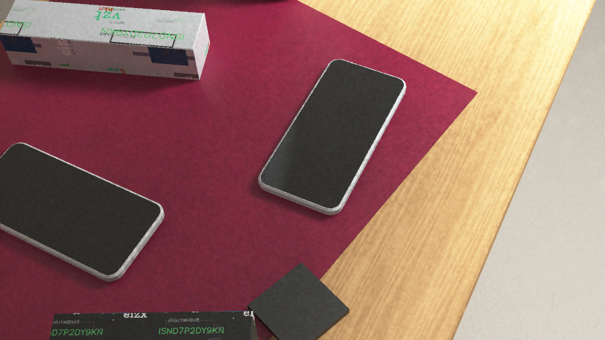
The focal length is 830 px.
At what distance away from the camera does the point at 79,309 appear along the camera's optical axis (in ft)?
2.024

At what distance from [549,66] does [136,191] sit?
0.375 m

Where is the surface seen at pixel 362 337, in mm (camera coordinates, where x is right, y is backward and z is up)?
(43, -596, -120)

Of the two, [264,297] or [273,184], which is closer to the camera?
[264,297]

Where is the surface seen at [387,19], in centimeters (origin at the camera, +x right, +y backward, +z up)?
(7.9, -78.1, 14.1)

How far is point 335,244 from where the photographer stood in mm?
640

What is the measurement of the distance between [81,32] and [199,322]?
32.3 cm

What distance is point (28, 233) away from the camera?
0.648 m

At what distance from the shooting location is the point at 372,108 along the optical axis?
0.707 metres

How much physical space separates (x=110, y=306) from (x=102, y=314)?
85 mm

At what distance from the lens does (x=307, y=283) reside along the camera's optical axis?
0.615m

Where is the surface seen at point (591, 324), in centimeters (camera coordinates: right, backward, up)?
(46.2, -133.4, -24.8)

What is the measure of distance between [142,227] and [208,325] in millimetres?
147

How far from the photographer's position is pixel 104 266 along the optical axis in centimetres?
62.8

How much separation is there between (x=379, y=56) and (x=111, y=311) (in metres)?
0.326

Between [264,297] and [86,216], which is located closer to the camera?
[264,297]

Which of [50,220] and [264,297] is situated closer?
[264,297]

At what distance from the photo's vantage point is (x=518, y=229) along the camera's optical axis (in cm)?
144.2

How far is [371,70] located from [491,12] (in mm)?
140

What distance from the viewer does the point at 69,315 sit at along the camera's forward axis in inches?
21.03

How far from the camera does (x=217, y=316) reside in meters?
0.529
